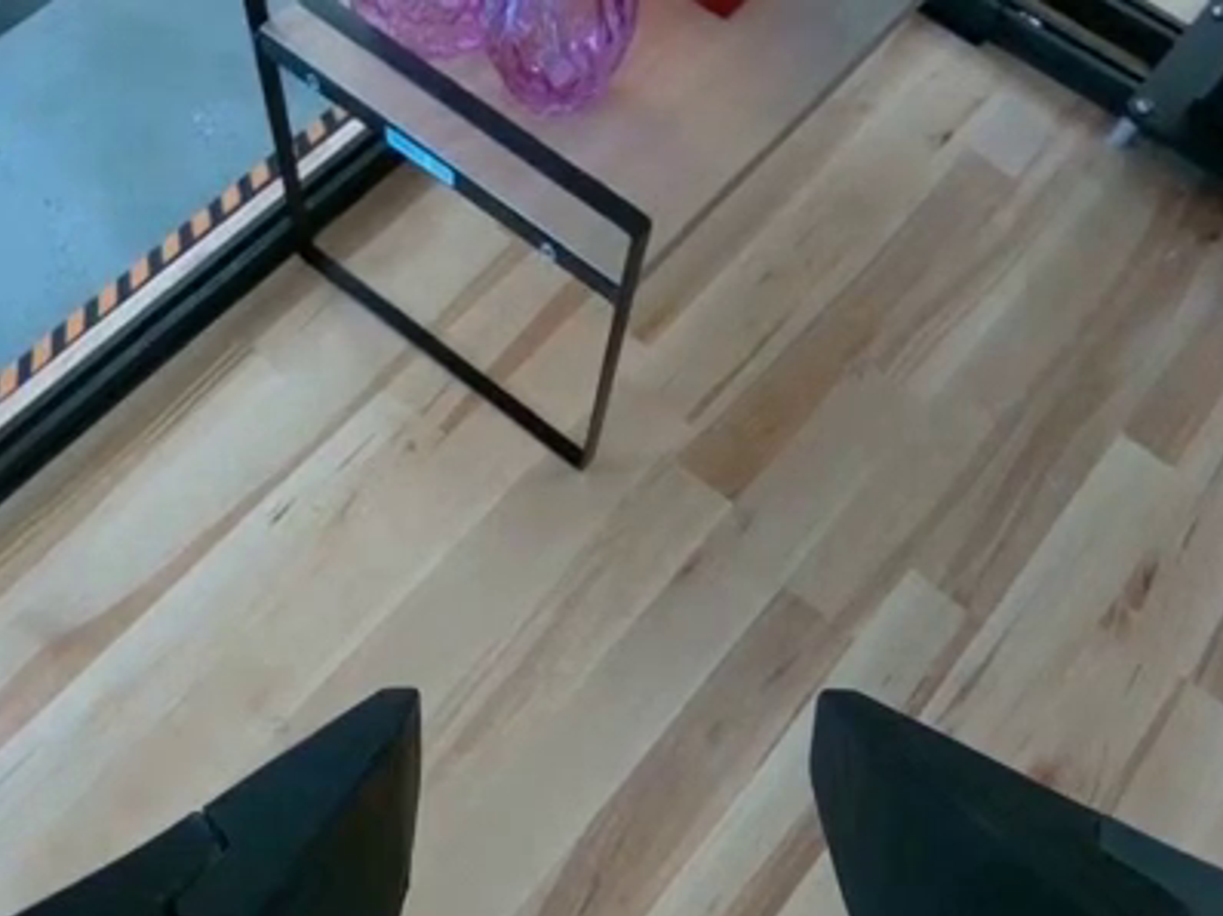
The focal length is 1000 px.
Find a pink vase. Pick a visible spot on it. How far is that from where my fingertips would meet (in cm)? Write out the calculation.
Where the fingertips would meet: pixel (633, 735), depth ≈ 11.0 cm
Pink vase: pixel (579, 50), depth ≈ 38.2 cm
Forward = object depth - fingertip depth = 38.2 - 11.0 = 27.2 cm
Right of the fingertips ≈ 0.5 cm
Down from the fingertips ≈ -21.6 cm
Distance = √(forward² + right² + down²) = √(27.2² + 0.5² + (-21.6)²) = 34.7 cm
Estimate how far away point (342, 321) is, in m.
0.538
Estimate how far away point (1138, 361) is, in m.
0.554
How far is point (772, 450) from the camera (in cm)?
52.3
